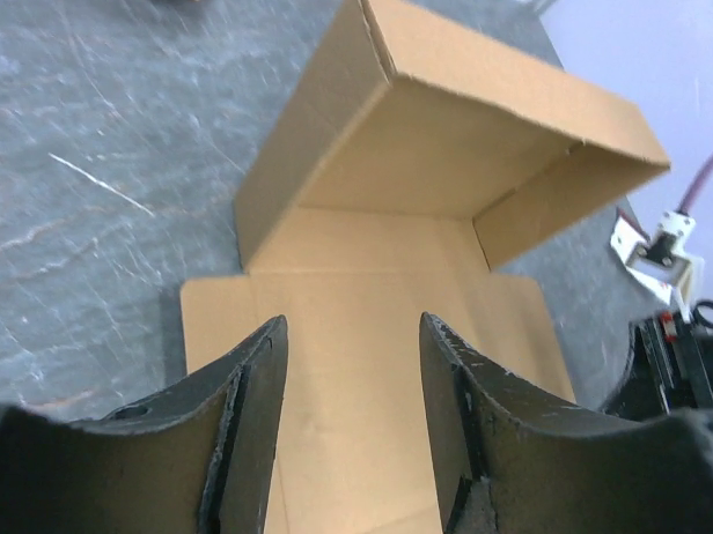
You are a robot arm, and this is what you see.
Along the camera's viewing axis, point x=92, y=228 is 277 mm out.
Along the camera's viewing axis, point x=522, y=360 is 434 mm out.
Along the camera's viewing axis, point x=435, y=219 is 445 mm out.
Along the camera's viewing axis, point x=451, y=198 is 417 mm out.
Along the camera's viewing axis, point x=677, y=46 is 670 mm out.
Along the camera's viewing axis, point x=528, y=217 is 420 mm out.
